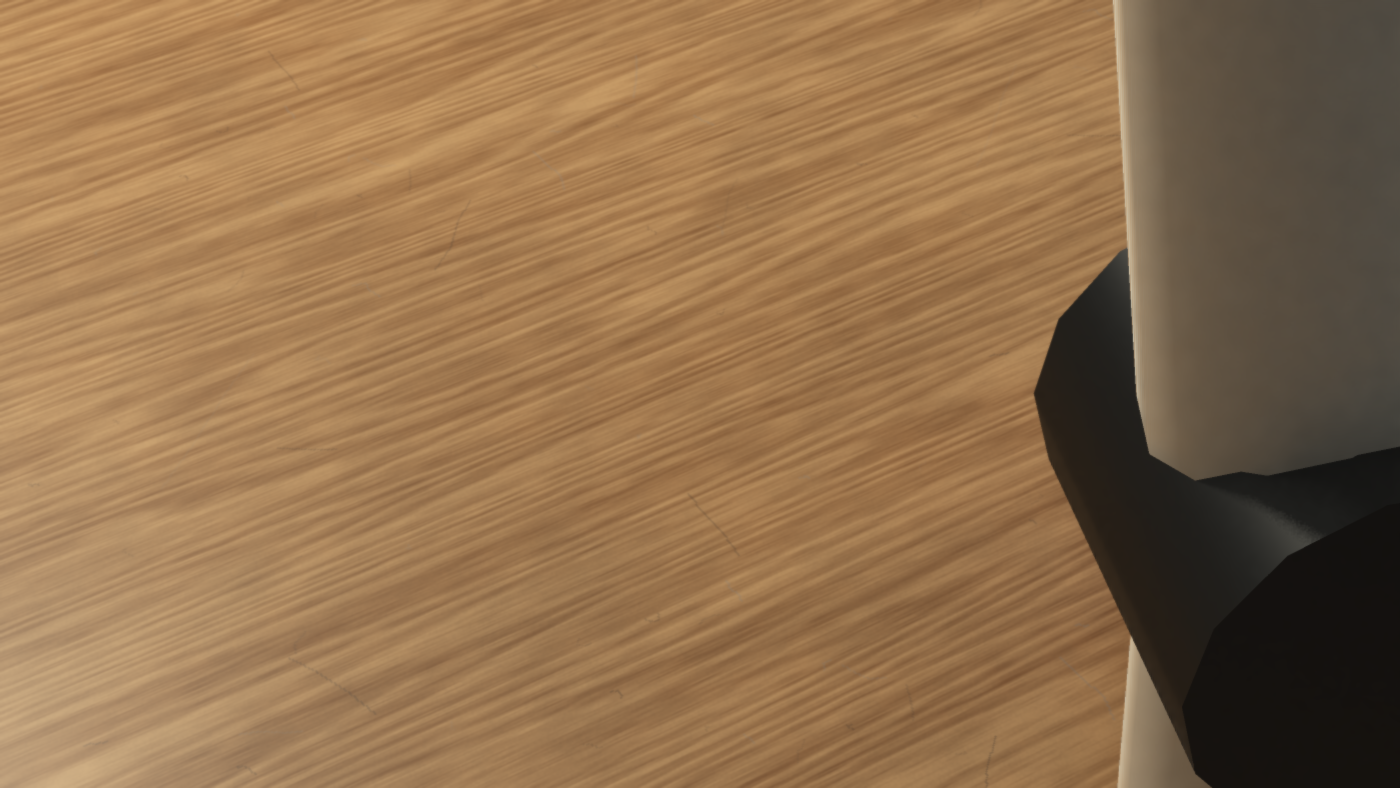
Depth to the point at (1266, 471), please.
398 mm
Depth to the point at (1196, 395), please.
397 mm
Depth to the point at (1112, 755), please.
636 mm
